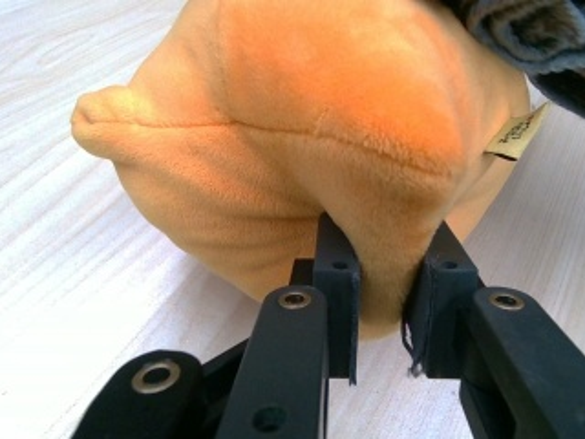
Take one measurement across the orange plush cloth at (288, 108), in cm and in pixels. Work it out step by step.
Real size: about 7.5 cm
Opposite edges: (177, 21), (438, 225)
Apparent size = sqrt((438 - 177)^2 + (225 - 21)^2) = 331 px
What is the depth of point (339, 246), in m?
0.087
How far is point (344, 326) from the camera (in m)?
0.080
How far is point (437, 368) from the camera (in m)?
0.083
